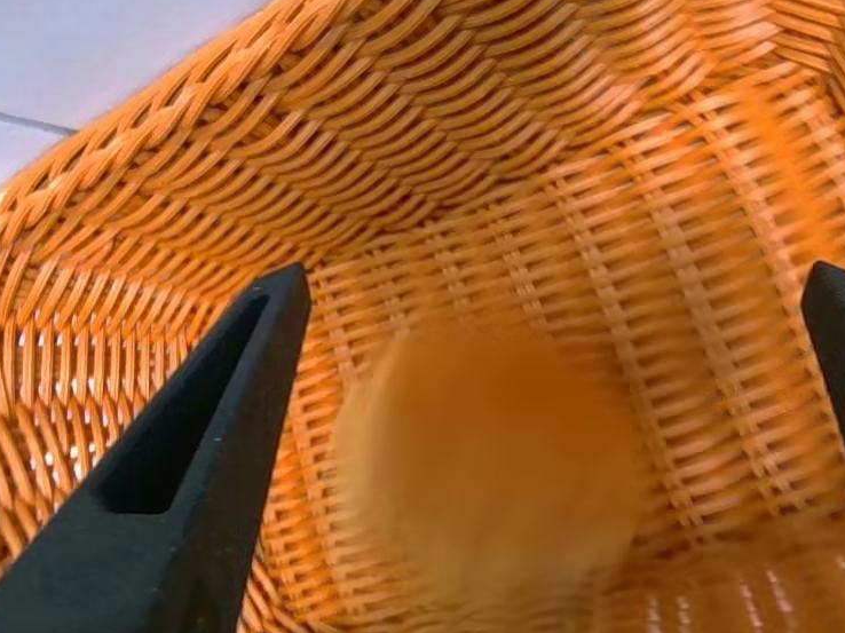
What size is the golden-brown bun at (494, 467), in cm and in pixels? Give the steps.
Real span ≈ 9.0 cm
Edges: (494, 325), (494, 623)
Span in the image = 623 - 325 = 298 px
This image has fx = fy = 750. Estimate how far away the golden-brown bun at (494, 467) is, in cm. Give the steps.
Depth = focal length × real span / span in the image = 750 × 9.0 / 298 = 22.7 cm
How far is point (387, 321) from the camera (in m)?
0.247
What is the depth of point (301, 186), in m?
0.214
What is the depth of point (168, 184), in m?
0.199
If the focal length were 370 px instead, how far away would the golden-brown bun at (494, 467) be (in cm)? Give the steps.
Depth = focal length × real span / span in the image = 370 × 9.0 / 298 = 11.2 cm
